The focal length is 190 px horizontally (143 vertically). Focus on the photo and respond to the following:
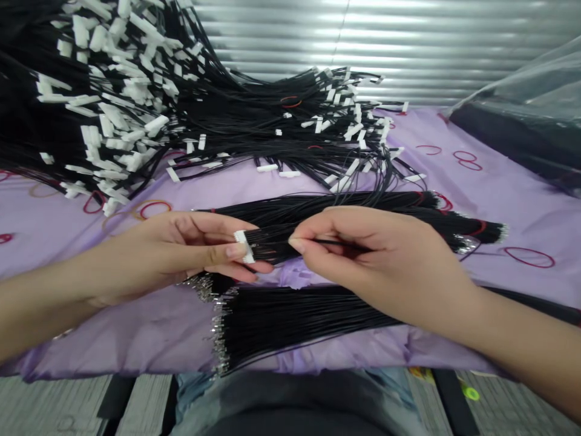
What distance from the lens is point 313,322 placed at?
0.161 meters

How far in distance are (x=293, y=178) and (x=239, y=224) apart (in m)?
0.173

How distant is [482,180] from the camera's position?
0.311 meters

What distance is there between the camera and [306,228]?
12.5 centimetres

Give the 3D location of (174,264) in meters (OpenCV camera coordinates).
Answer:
(-0.069, 0.037, 0.106)

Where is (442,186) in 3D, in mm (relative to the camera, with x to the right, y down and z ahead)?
(222, -62, 308)

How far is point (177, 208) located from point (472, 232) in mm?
333

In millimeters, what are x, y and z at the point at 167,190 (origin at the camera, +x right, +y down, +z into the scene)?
(-170, -51, 245)

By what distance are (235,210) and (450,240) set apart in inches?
9.23

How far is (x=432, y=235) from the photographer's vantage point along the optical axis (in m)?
0.098

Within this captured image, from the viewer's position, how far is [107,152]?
8.93 inches

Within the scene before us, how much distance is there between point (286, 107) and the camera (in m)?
0.336

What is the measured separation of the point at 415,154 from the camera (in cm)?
35.1

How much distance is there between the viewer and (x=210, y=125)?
29.6cm

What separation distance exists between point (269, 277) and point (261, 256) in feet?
0.198

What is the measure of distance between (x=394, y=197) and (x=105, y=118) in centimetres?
35.8

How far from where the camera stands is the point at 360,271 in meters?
0.110
